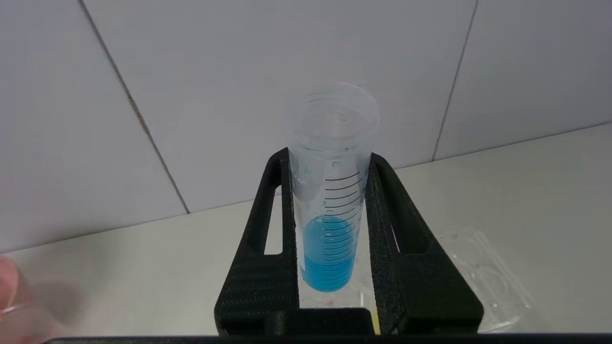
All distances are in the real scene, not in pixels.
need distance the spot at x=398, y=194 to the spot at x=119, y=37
Approximately 0.312 meters.
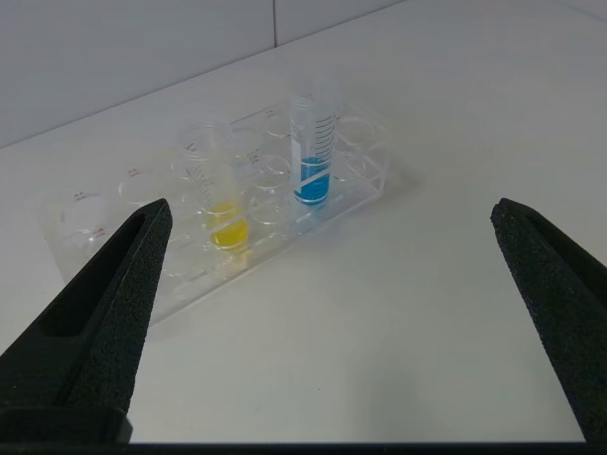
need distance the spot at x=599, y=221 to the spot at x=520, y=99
Approximately 0.173 meters.
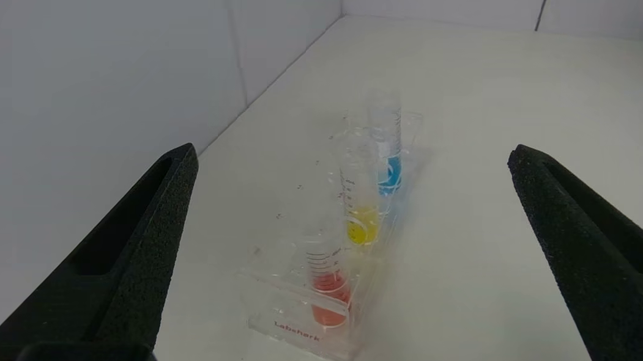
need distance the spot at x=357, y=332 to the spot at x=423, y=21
Approximately 0.651 meters.
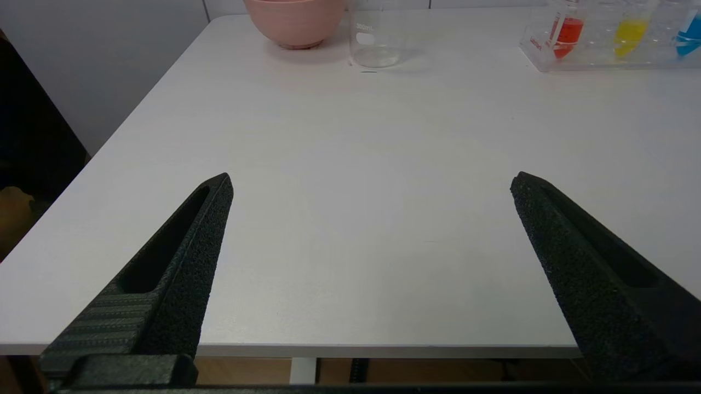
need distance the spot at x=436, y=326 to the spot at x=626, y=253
Approximately 0.148 meters.
